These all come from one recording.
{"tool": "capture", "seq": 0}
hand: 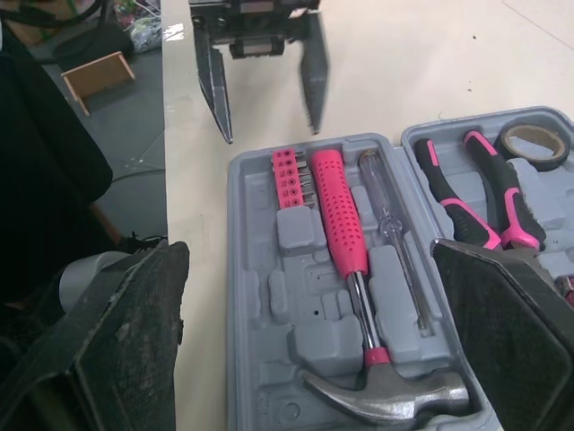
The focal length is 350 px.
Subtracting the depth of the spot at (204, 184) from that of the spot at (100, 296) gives -22.1 cm.
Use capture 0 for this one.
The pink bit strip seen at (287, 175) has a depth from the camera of 24.2 cm.
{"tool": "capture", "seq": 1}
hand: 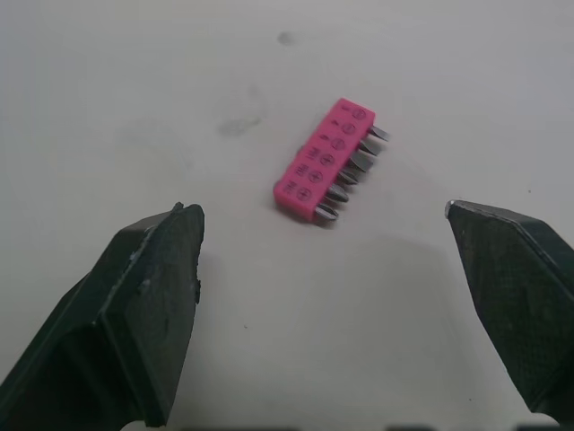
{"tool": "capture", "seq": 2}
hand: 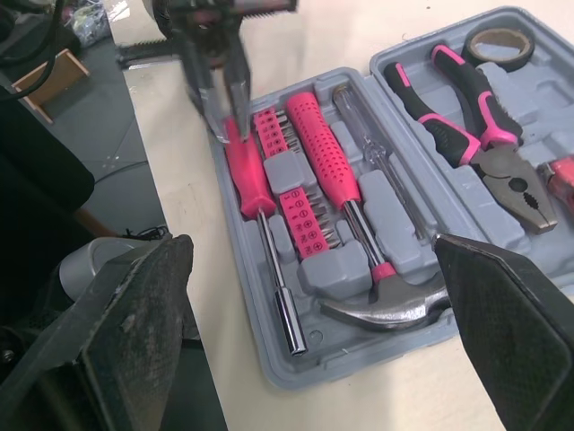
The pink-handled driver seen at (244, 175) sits 22.1 cm from the camera.
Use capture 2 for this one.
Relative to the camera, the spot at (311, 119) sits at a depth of 24.2 cm.
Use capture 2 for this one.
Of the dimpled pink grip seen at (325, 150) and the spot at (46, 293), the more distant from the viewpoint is the spot at (46, 293).
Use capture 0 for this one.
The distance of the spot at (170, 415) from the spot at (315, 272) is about 14.1 cm.
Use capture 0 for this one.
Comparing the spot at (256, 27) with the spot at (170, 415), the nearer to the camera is the spot at (170, 415).
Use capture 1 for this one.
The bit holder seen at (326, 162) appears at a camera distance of 13.0 cm.
